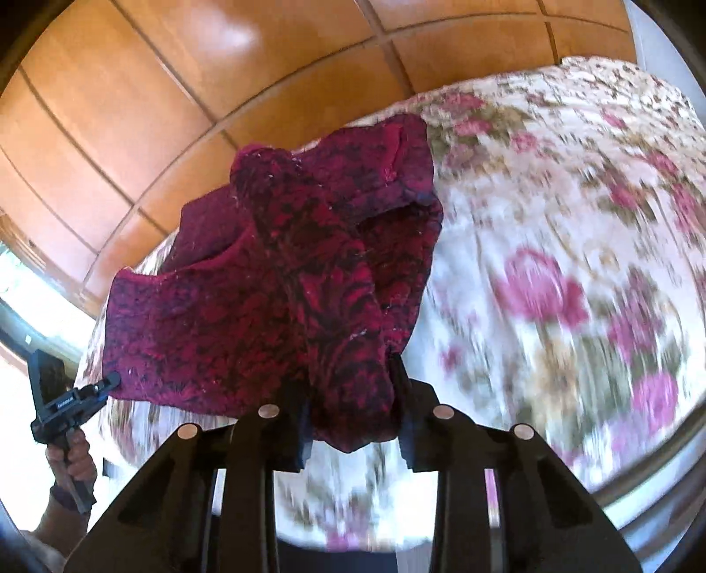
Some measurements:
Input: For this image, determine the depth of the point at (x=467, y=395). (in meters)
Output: 0.139
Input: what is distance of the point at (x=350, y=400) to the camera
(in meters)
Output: 0.092
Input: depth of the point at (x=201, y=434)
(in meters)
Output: 0.066
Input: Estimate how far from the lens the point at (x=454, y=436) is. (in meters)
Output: 0.064
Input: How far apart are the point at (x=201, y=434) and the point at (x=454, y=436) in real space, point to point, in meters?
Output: 0.074
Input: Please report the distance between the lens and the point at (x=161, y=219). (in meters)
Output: 0.653
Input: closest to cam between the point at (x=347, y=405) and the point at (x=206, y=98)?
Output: point at (x=347, y=405)
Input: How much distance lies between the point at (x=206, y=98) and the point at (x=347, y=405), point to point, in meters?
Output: 0.636
